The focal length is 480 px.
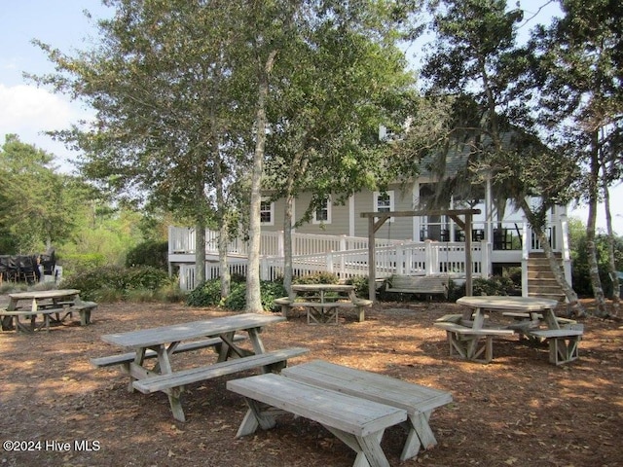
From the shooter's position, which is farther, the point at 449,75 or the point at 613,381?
the point at 449,75

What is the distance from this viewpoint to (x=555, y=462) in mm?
3488

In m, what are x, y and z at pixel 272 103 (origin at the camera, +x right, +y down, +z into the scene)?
(-0.94, -3.11, 11.54)

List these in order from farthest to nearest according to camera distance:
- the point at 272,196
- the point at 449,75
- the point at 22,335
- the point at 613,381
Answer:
the point at 272,196 → the point at 449,75 → the point at 22,335 → the point at 613,381

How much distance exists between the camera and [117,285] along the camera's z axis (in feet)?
51.4

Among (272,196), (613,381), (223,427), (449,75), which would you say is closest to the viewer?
(223,427)

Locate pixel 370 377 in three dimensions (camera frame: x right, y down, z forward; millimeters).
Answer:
(523, 1276, 4281)

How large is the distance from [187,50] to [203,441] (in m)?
9.85

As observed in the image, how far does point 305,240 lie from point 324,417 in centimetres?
1284

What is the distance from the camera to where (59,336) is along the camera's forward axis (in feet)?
29.8

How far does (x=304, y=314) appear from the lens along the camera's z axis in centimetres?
1133

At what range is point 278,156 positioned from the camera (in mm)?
12930

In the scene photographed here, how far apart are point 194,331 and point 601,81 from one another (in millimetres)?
8795

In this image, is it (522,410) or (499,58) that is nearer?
(522,410)

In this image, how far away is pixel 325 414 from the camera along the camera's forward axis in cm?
318

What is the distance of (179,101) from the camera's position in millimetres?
12641

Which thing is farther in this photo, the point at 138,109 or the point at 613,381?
the point at 138,109

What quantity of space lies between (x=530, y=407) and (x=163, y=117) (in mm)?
11241

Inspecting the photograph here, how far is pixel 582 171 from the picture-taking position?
9391 mm

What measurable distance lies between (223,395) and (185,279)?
12.0m

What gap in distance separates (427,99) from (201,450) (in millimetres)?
9763

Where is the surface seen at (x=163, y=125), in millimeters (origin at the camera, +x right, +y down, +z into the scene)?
(-3926, -2870, 12742)

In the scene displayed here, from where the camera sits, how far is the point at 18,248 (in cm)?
3444
